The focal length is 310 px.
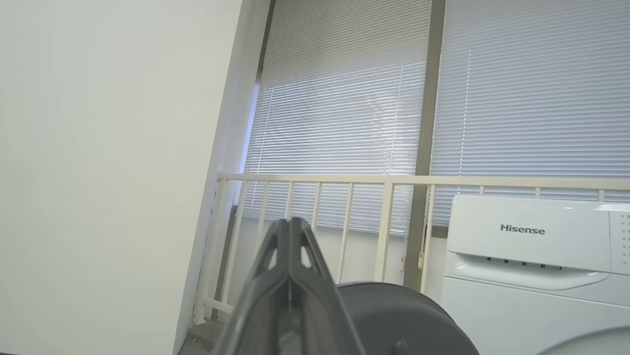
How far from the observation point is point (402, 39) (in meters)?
1.351

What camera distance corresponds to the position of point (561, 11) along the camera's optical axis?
1.095 meters

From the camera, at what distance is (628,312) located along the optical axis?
343mm

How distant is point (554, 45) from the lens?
108.4 centimetres

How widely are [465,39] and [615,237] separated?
42.41 inches

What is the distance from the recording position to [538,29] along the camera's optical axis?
111.6 cm

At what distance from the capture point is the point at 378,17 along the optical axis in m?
1.420

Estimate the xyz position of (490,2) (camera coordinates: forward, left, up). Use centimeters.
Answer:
(120.8, -68.4, 68.3)

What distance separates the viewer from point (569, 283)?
0.380 meters

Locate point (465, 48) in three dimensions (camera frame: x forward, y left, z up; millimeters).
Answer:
(1219, -584, 504)

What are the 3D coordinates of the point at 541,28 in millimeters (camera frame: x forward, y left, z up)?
(1111, -812, 534)

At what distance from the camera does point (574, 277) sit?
1.244 feet

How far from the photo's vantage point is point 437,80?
1.245m
